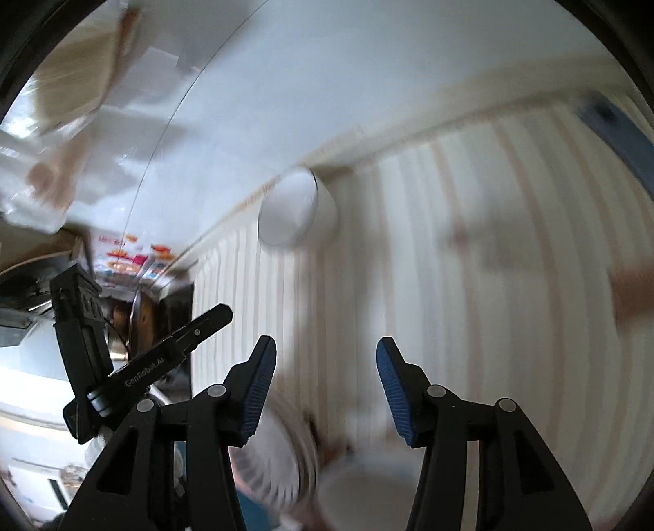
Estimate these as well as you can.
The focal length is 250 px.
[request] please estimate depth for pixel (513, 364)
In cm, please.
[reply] Roughly 16.1 centimeters.
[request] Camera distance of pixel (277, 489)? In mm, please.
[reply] Roughly 267 millimeters.
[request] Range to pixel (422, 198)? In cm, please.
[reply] Roughly 24.8 centimeters.
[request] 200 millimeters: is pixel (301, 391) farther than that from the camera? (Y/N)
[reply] Y.
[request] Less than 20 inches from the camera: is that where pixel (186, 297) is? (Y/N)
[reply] N.
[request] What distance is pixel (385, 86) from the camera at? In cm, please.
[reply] Roughly 20.2 centimeters.
